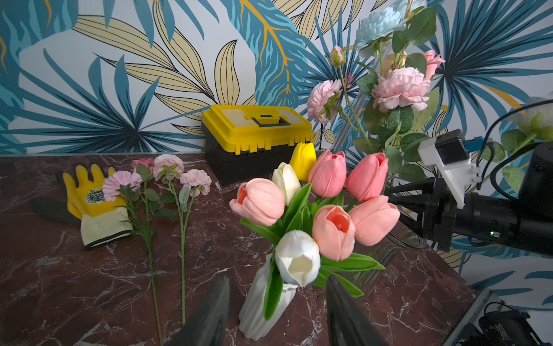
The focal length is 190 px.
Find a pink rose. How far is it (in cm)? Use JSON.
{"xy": [319, 97], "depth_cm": 34.3}
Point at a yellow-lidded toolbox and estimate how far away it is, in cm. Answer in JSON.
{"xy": [252, 135], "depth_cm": 52.8}
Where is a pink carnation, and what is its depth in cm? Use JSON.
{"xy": [400, 89], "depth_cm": 27.1}
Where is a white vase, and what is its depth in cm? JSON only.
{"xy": [254, 327], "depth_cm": 30.8}
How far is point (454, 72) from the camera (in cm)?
64.2
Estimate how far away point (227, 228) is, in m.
0.49
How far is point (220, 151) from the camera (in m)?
0.52
